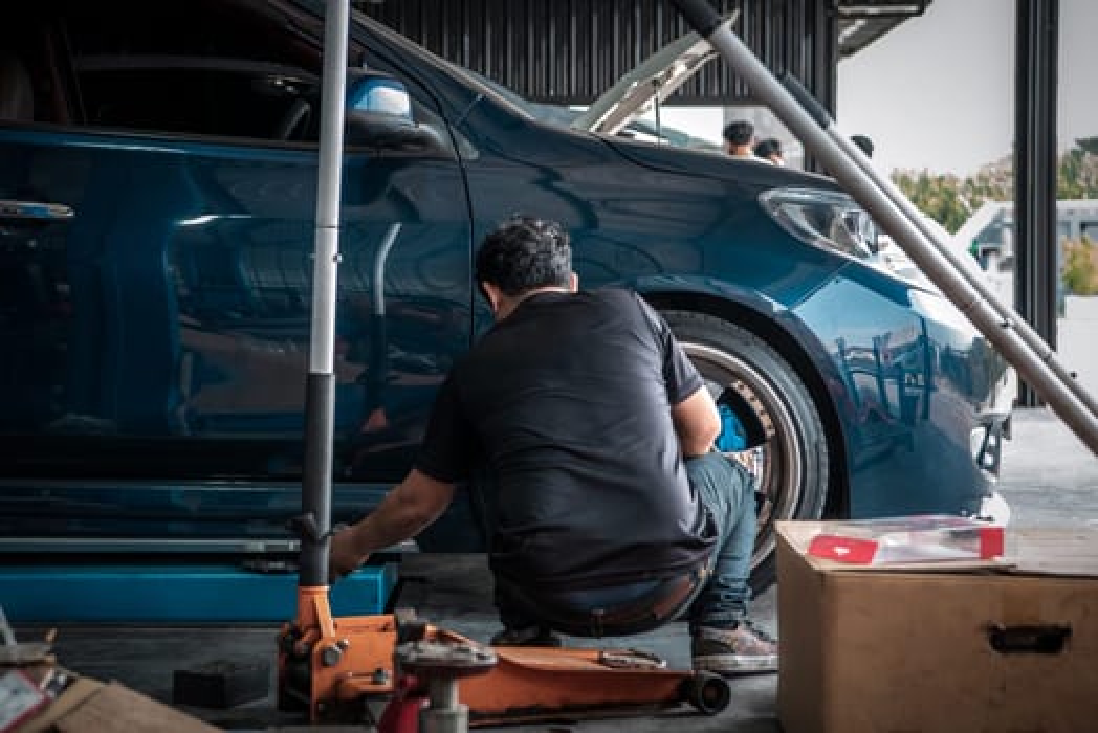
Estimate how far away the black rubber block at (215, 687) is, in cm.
318.4
